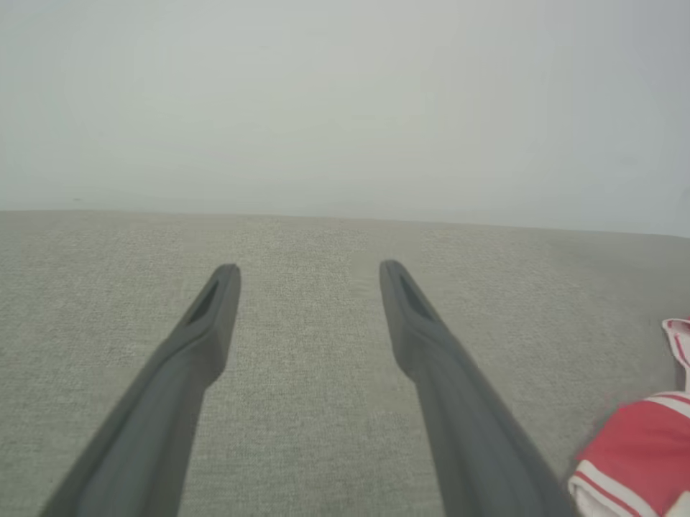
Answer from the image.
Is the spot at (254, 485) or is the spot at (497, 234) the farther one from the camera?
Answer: the spot at (497, 234)
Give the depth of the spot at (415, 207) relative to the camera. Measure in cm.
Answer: 59.1 centimetres
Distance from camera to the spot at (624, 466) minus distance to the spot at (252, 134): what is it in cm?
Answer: -30.4 centimetres
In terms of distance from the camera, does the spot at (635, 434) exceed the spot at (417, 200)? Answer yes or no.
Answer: no
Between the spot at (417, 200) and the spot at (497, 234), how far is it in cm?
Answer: 19.1 centimetres
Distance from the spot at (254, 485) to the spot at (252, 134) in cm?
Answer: 43.3 centimetres
